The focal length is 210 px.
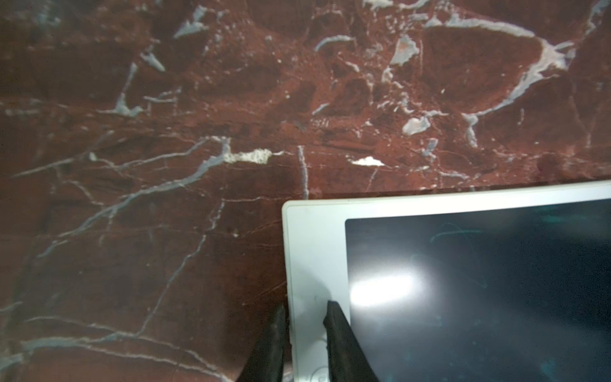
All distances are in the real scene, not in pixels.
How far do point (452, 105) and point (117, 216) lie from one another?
15.7 cm

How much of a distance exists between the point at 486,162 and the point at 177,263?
150 millimetres

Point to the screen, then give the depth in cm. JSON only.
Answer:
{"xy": [463, 251], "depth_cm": 10.0}

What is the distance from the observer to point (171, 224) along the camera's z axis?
0.094 metres

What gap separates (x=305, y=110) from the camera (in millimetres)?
95

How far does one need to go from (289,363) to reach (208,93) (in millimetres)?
120

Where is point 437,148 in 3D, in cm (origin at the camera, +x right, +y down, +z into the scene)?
(6.2, -1.8, 10.1)

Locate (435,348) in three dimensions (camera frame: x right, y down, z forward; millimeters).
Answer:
(62, 71, 102)

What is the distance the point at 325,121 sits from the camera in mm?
96

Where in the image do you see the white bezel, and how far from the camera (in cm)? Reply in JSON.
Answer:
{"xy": [317, 264], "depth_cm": 9.5}

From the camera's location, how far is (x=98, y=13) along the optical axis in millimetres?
87

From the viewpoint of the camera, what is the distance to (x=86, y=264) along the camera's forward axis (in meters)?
0.092

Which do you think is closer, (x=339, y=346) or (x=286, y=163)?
(x=339, y=346)

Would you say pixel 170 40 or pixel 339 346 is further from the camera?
pixel 170 40

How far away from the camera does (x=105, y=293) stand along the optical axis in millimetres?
93

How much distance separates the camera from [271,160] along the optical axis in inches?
3.75

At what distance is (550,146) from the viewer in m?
0.105

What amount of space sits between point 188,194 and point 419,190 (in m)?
0.105
